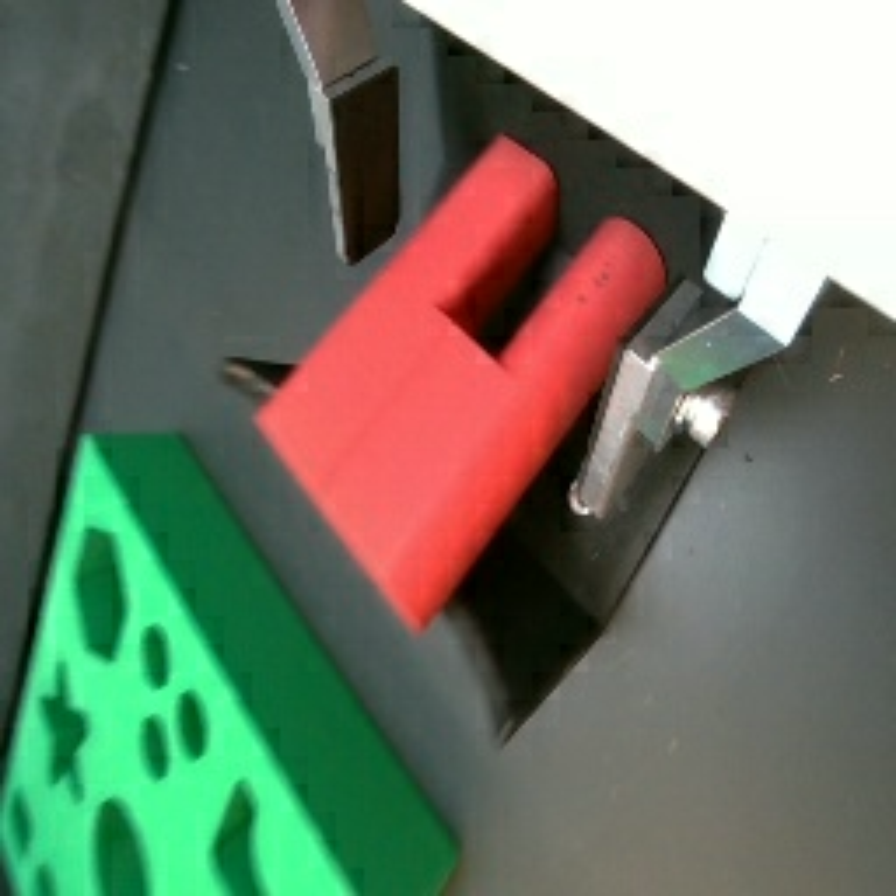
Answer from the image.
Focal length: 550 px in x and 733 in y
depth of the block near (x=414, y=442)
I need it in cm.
roughly 13.8 centimetres
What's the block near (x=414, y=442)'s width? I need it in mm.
roughly 63 millimetres
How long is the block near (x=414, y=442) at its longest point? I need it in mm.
roughly 101 millimetres
